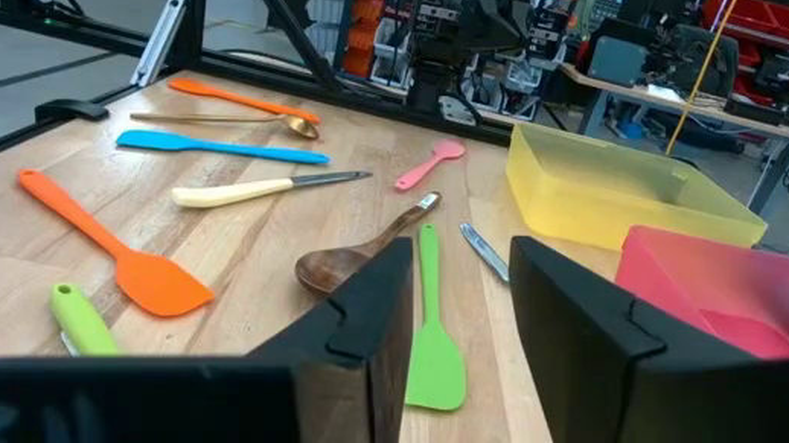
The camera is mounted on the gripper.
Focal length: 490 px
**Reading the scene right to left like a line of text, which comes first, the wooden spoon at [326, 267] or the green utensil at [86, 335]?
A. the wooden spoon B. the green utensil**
A. the wooden spoon

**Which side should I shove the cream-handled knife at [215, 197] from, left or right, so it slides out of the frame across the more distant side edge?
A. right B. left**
B. left

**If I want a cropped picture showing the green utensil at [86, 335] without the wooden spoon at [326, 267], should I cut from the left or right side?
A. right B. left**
A. right

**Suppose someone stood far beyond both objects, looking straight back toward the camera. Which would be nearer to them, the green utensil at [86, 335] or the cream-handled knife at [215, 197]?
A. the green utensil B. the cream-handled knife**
B. the cream-handled knife

